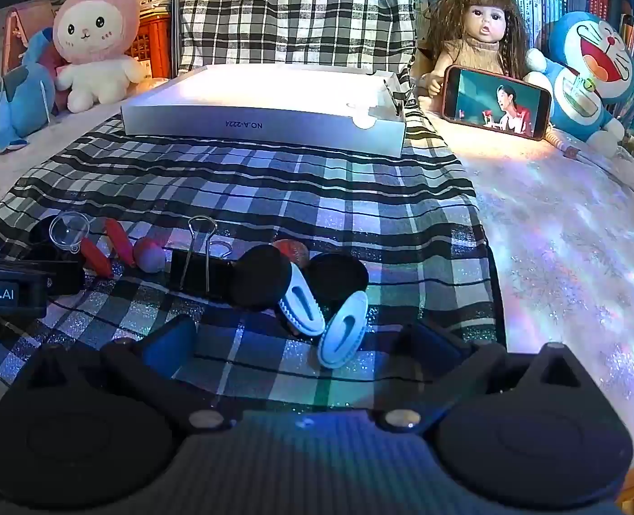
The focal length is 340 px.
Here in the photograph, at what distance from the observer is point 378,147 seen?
28.5 centimetres

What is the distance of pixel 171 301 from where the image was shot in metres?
0.162

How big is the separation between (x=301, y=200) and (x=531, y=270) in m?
0.165

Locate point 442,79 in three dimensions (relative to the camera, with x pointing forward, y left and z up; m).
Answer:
(0.388, -0.172, 0.238)

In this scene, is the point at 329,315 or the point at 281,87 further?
the point at 281,87

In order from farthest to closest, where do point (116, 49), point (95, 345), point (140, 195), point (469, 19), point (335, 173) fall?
point (116, 49) > point (469, 19) > point (335, 173) > point (140, 195) > point (95, 345)

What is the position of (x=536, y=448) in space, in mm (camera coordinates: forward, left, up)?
(44, -39, -34)

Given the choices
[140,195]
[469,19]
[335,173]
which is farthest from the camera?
[469,19]

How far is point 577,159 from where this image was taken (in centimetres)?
33.9

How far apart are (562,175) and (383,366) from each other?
327mm

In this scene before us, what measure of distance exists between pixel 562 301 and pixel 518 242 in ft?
0.188

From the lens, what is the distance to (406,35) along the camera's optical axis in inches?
16.29

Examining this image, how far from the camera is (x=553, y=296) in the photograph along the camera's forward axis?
0.173m

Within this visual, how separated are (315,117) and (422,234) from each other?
14.7cm

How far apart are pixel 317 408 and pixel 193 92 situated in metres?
0.457

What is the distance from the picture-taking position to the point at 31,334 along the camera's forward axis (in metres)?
0.132

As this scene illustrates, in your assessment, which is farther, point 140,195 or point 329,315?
point 140,195

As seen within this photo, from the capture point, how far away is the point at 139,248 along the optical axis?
0.171 m

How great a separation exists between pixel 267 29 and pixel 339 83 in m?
0.151

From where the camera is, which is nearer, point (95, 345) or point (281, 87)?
point (95, 345)

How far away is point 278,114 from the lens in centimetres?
28.2

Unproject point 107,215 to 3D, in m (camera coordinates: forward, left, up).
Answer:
(0.212, 0.153, 0.029)

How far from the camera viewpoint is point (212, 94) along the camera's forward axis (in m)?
0.424
